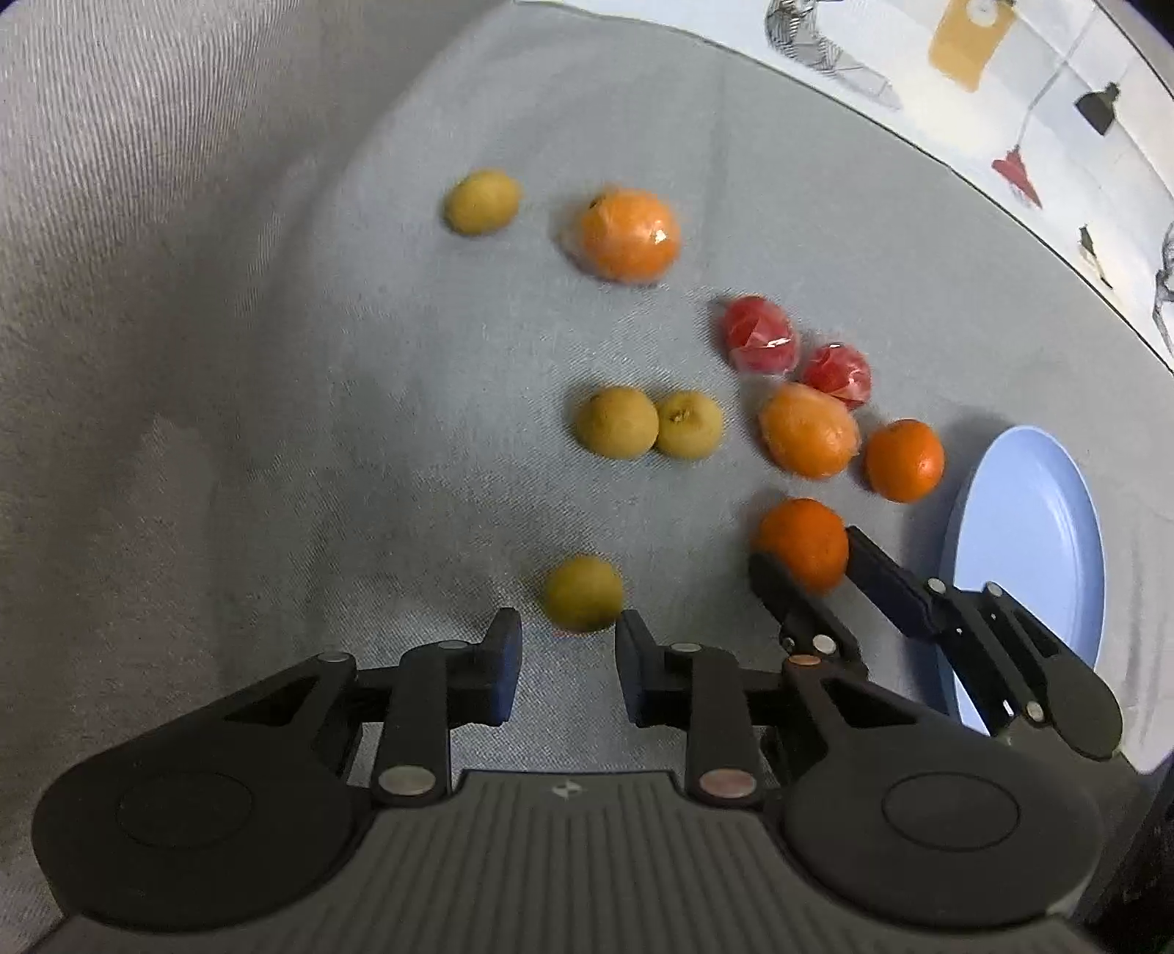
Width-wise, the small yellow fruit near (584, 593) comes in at 2.9 cm.
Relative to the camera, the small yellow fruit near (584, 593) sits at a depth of 17.3 cm.
